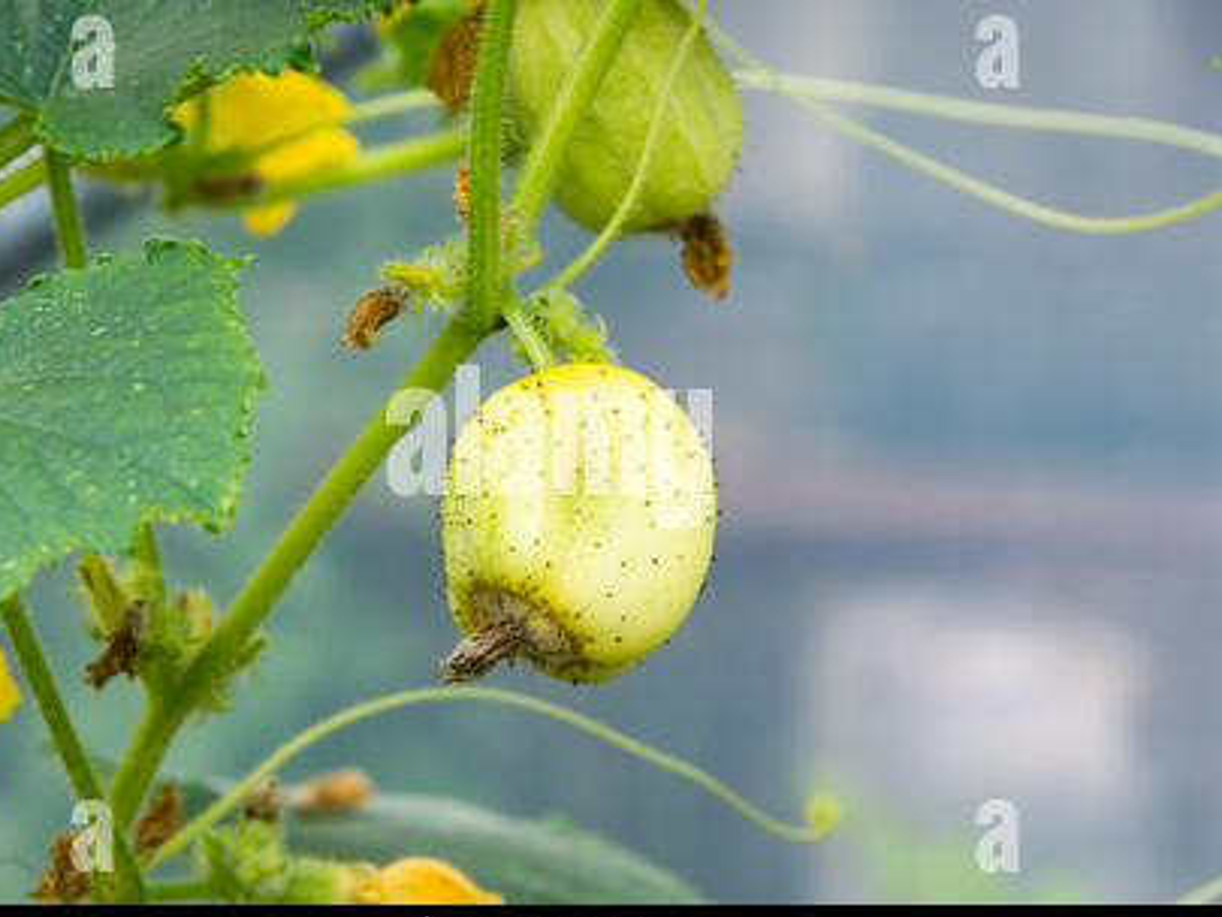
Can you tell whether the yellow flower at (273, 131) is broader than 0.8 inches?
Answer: yes
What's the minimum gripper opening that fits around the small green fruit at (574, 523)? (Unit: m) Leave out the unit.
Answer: 0.058
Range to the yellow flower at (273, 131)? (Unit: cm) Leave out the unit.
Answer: 78.3
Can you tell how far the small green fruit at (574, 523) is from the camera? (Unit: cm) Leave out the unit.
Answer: 52.6
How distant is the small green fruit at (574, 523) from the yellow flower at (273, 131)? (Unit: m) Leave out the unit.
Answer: 0.290
